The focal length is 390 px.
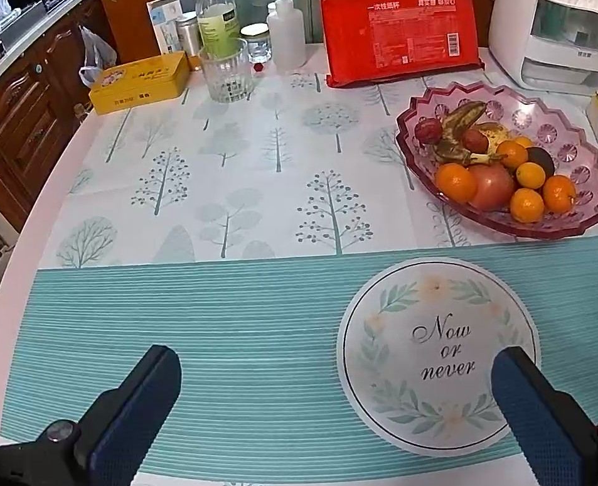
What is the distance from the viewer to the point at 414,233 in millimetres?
418

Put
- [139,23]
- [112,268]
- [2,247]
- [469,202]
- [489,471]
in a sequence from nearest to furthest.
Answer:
[489,471]
[469,202]
[112,268]
[139,23]
[2,247]

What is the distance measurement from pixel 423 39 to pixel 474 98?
0.513ft

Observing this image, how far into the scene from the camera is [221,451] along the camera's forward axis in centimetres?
30.3

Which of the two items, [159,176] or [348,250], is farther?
[159,176]

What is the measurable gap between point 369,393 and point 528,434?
25.9 centimetres

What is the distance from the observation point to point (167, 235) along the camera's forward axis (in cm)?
45.1

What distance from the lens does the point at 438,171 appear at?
379mm

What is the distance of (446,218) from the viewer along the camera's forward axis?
426 millimetres

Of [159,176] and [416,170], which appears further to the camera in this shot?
[159,176]

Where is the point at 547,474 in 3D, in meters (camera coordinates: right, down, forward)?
(0.057, 0.055, 0.065)

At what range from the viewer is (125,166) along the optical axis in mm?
538

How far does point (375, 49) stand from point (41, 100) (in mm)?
1471

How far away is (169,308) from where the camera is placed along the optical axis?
393 mm

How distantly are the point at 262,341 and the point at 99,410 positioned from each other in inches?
11.40

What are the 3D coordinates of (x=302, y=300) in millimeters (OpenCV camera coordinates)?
(3, 58, 385)

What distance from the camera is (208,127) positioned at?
56.8cm

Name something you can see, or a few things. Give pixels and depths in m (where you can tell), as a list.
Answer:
- browned banana (459, 115): 0.444 m
- pink glass fruit bowl (570, 134)
- yellow tin (140, 84): 0.610 m
- dark fruit (541, 159): 0.394 m
- drinking glass (226, 70)
- red round fruit (491, 188): 0.379 m
